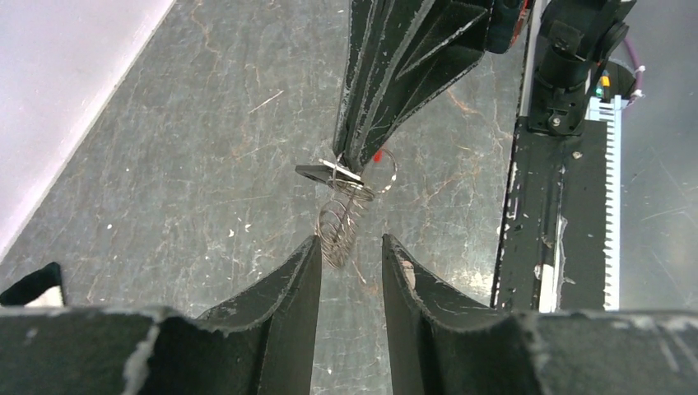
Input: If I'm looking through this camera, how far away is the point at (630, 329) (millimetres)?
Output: 32 millimetres
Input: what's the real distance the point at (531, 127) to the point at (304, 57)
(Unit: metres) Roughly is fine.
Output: 0.39 metres
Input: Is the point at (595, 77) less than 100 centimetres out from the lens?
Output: yep
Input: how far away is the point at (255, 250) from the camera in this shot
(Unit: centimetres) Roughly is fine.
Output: 48 centimetres
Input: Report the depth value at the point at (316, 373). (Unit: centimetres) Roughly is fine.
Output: 41 centimetres
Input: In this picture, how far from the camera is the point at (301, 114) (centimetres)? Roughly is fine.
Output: 57 centimetres
